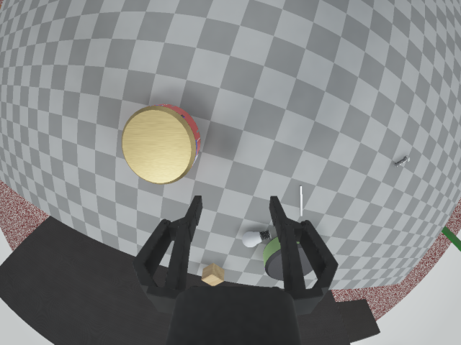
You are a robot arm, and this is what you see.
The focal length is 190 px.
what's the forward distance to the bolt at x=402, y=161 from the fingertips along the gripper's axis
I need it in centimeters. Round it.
5 centimeters
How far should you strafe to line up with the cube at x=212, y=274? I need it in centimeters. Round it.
3 centimeters left
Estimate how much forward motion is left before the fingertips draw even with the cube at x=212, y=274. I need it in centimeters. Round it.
3 centimeters
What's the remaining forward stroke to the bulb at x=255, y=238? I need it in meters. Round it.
0.04 meters
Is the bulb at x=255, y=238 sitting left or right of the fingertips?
right
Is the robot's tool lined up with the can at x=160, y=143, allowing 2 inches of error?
no
